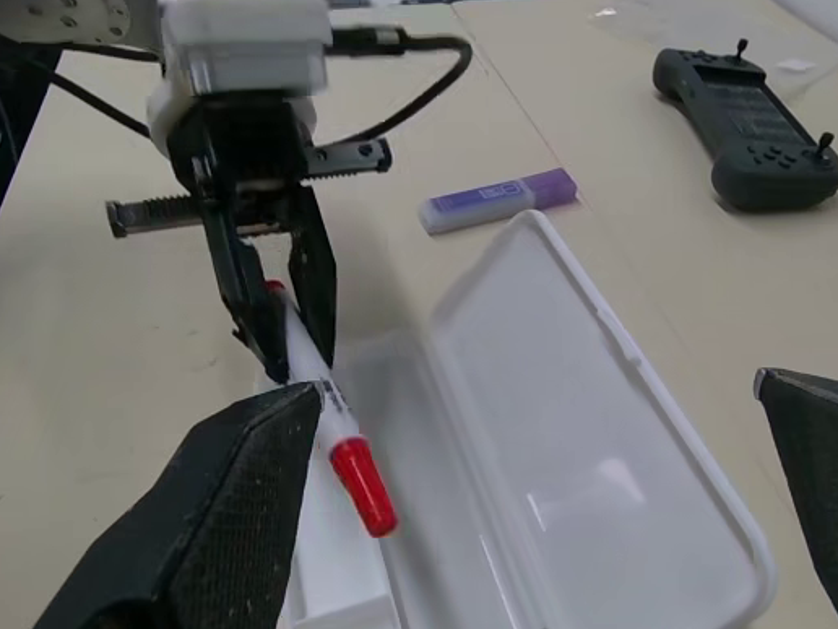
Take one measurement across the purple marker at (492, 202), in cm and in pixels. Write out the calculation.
True size: about 11.3 cm
Edge pixels: (420, 219), (574, 184)
Size in the image = sqrt((574 - 420)^2 + (219 - 184)^2) = 158 px
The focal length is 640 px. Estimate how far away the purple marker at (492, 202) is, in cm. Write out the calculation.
Depth = focal length * true size / size in the image = 640 * 11.3 / 158 = 45.8 cm
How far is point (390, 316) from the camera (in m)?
0.369
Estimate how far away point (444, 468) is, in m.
0.290
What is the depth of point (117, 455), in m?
0.298
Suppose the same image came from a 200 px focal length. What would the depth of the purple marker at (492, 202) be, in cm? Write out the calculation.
Depth = focal length * true size / size in the image = 200 * 11.3 / 158 = 14.3 cm
